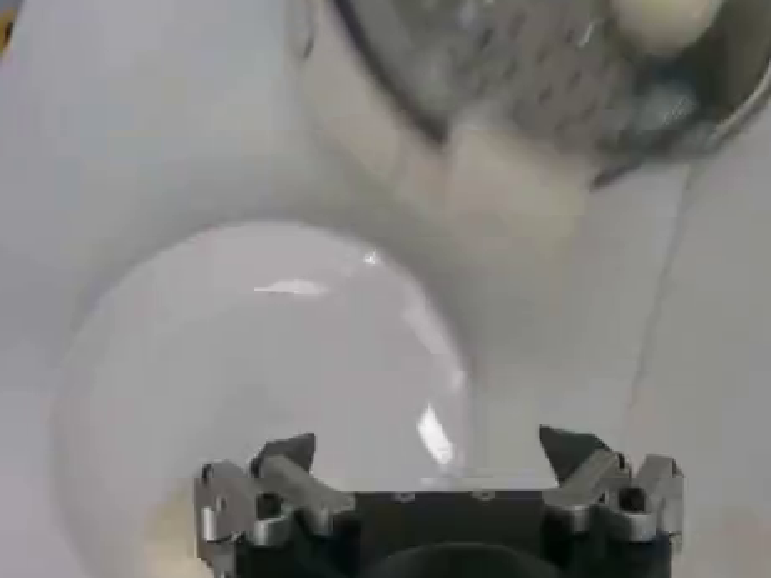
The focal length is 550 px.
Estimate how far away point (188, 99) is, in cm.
40.1
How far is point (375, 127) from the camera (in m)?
0.359
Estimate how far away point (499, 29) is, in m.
0.328
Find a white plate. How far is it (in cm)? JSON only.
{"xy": [270, 334], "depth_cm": 42.1}
